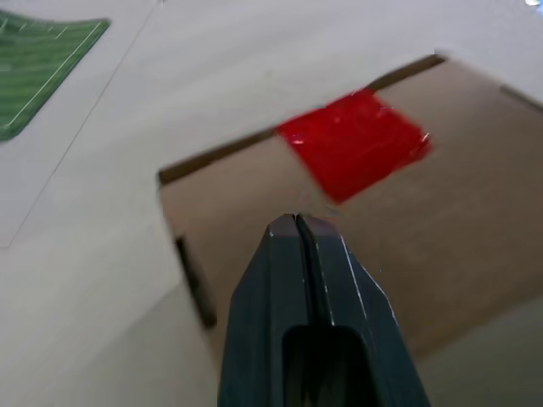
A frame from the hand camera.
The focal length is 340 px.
How far would I have to move to get from the spot at pixel (377, 144) to the tape at (352, 143) in a straight line? Roughly is fine.

Looks like 9 mm.

Note to self: check how much farther the spot at pixel (302, 172) is from the camera than the spot at pixel (271, 245). Roughly is fine.

by 48 mm

Please report the distance between the lens and the tape at (352, 143). Roughly is fine.

125 mm, roughly.

Next, the distance between the spot at pixel (336, 209) and the spot at pixel (449, 203). Roughly is fine.

About 34 mm apart.

For this image, determine the depth of the spot at pixel (449, 203). Roughly is fine.

Estimated at 102 mm.

distance camera the spot at pixel (409, 185)
Roughly is fine.

Estimated at 110 mm.

What's the range from the camera to the spot at pixel (377, 144)? Roughly is fine.

The spot at pixel (377, 144) sits about 123 mm away.

